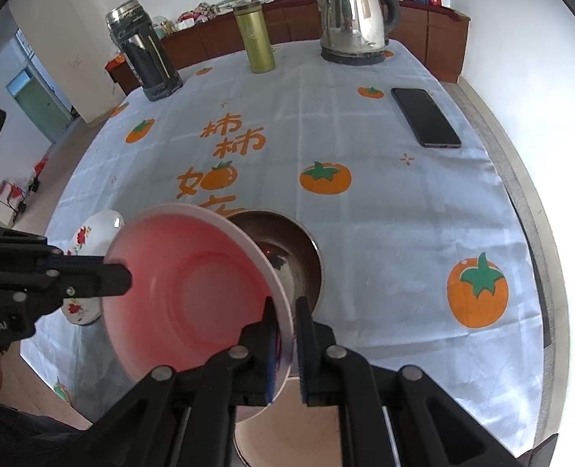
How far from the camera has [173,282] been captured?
145mm

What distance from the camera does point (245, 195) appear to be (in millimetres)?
308

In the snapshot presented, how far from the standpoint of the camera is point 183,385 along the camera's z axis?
0.06 metres

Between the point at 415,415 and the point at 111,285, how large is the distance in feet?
0.48

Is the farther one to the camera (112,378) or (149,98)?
(149,98)

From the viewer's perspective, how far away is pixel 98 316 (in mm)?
225

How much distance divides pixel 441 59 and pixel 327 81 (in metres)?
2.15

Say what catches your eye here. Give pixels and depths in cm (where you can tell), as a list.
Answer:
- steel kettle (352, 12)
- gold flask (257, 36): 41.0 cm
- dark flask (143, 52)
- black phone (425, 116): 32.0 cm

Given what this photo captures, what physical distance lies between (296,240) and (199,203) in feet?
0.58

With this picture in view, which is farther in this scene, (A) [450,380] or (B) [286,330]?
(A) [450,380]

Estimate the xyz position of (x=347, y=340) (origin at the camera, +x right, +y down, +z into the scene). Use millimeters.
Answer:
(56, 98, 206)

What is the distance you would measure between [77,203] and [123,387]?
44.3 cm

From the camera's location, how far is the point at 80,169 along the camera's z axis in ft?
1.64

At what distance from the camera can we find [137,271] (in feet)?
0.42

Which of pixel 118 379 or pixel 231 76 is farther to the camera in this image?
pixel 231 76

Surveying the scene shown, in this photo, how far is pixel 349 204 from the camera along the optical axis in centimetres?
27.4

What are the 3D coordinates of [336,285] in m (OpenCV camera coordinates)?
(0.048, 0.050, 0.234)

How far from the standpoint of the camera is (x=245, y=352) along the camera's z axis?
0.07m
